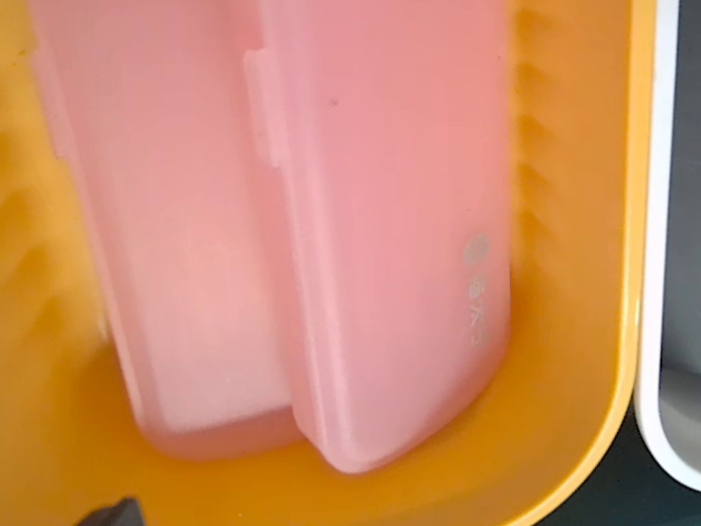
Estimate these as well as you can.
Input: Quick one: depth of the point at (164, 255)?
(1) 189 mm
(2) 108 mm
Output: 1
Input: Which of these two is further from the camera: the point at (182, 241), the point at (593, 106)?
(1) the point at (182, 241)
(2) the point at (593, 106)
Output: 1
Input: What depth does the camera see the point at (150, 414) at?
(1) 1437 mm
(2) 399 mm
(3) 210 mm
(4) 757 mm
Output: 3
Input: What distance is the point at (62, 157) from the camera at?
(1) 339 mm
(2) 177 mm
Output: 2
Input: What's the z-distance of the point at (438, 316) from the camera?
(1) 118 mm
(2) 198 mm
(3) 334 mm
(4) 564 mm
Output: 2
Input: Can you tell if the point at (450, 98) is more than 82 mm away from the camera?
(1) Yes
(2) No
Output: 1
Input: Length of the straight line joining the point at (593, 106) and the point at (438, 316)?
(1) 46 mm
(2) 74 mm
Output: 2
